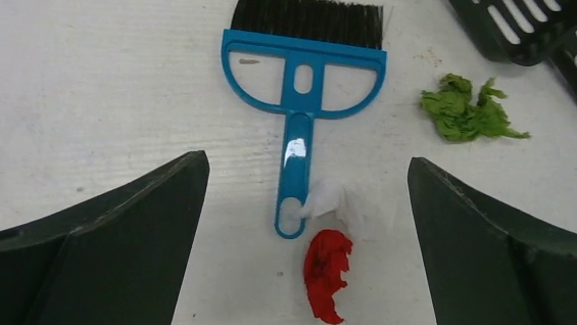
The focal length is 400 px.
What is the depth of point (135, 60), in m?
0.248
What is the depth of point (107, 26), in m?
0.249
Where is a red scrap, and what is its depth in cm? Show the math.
Position in the image: (328, 271)
Edge pixels: (320, 318), (331, 230)
Span in pixels = sqrt((331 - 320)^2 + (318 - 230)^2) = 89 px
True span ≈ 4.9 cm
Distance from the camera = focal length * true span / span in pixels = 400 * 4.9 / 89 = 22.0 cm
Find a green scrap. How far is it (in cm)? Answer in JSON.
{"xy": [465, 108], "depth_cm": 26.1}
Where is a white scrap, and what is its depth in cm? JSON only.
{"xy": [337, 200], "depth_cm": 25.1}
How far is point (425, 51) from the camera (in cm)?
28.1
